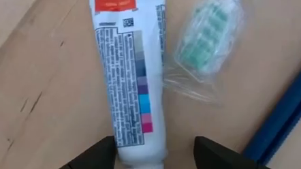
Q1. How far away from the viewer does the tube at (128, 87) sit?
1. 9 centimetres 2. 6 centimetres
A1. 1. 9 centimetres

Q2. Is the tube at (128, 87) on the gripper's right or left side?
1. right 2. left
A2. 2. left

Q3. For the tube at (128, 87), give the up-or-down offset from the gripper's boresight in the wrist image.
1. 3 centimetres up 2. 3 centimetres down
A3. 1. 3 centimetres up

